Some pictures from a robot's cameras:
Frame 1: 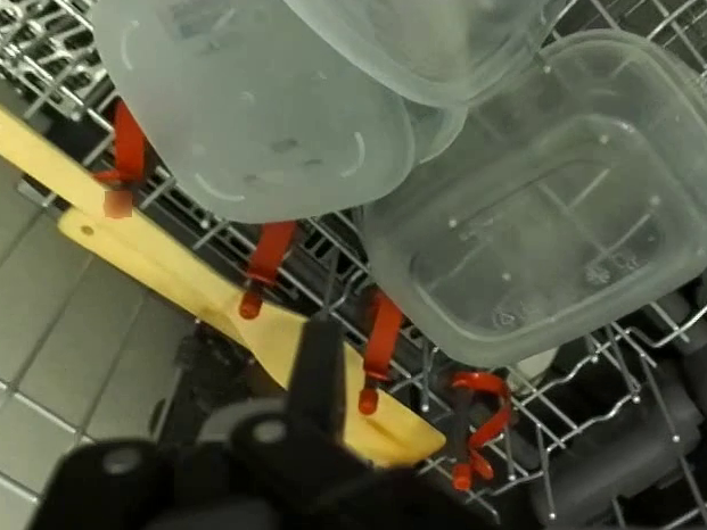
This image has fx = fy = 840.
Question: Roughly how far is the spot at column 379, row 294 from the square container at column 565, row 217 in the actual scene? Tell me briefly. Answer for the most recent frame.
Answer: Looks like 136 millimetres.

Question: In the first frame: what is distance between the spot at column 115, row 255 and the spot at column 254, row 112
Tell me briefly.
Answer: Around 191 millimetres.

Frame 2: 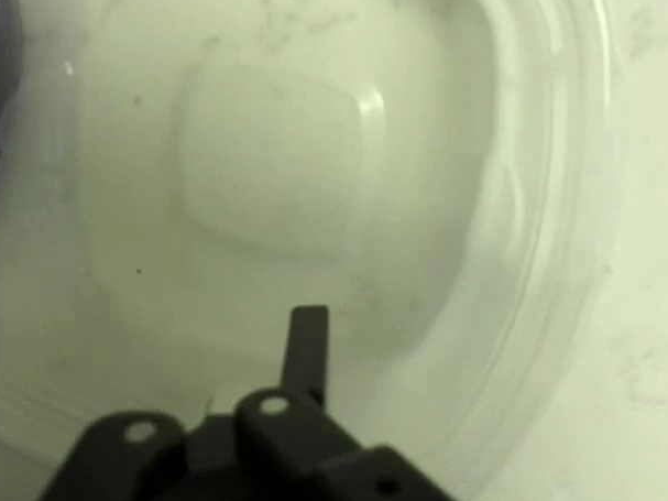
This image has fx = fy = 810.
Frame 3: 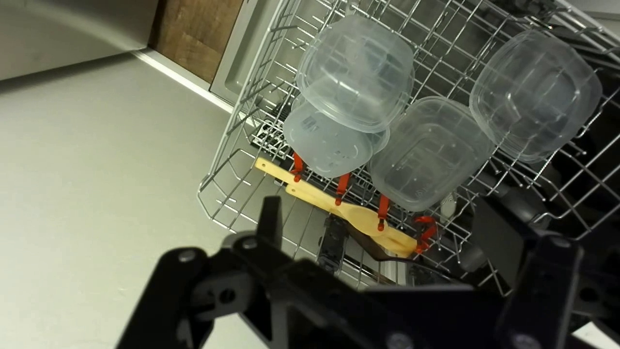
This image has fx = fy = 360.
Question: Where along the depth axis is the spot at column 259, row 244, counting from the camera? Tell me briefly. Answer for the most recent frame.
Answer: Close to 116 millimetres.

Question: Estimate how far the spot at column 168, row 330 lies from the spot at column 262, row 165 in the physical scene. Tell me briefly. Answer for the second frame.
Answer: The distance is about 64 millimetres.

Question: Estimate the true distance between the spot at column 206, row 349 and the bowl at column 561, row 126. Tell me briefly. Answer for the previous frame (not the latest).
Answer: My estimate is 132 millimetres.

